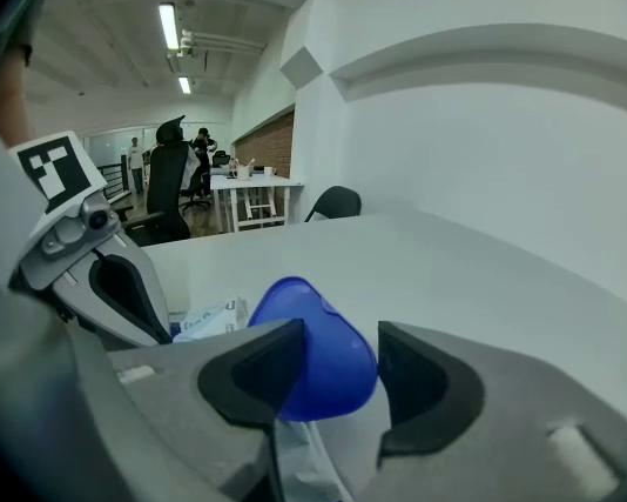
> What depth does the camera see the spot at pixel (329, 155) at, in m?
It's roughly 1.022 metres from the lens.
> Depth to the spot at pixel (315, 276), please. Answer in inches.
It's about 10.2 inches away.
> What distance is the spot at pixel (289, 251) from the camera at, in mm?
It's 324 millimetres away.
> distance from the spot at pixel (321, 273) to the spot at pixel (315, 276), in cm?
About 1.3 centimetres.
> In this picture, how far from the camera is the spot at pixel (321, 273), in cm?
Its depth is about 26.7 centimetres.
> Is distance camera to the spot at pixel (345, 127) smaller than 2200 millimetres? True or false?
true
